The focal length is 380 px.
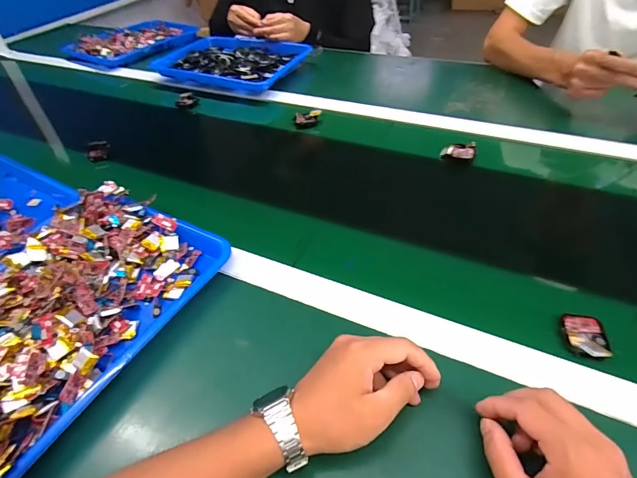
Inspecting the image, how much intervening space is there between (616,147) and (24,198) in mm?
938

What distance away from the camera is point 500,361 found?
14.22 inches

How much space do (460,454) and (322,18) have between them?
1011 millimetres

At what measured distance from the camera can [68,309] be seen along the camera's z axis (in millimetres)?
386

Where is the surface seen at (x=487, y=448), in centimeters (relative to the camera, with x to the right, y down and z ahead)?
(12.7, 15.7, 28.5)

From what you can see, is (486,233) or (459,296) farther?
(486,233)

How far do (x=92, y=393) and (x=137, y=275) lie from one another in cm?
15.0

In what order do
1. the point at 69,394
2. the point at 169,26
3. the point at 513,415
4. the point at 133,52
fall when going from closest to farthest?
the point at 513,415
the point at 69,394
the point at 133,52
the point at 169,26

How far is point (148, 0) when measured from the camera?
189.3 cm

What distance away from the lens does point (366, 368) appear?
0.289m

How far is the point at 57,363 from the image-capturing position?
0.362 m

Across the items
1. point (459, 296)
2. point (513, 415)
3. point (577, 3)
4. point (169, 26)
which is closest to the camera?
point (513, 415)

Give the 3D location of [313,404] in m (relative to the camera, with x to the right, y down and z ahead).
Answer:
(-0.004, 0.123, 0.283)

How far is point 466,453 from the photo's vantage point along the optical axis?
0.315m

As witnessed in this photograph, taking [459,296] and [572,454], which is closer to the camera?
[572,454]

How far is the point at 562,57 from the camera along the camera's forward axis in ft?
2.295

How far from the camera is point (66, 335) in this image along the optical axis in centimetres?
37.0

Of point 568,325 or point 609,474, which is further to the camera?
point 568,325

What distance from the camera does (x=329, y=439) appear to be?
0.276m

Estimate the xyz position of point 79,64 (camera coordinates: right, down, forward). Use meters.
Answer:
(-0.630, -0.460, 1.004)

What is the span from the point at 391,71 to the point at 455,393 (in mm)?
757

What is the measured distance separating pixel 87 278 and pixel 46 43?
145.0 centimetres

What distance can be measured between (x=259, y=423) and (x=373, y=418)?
84mm
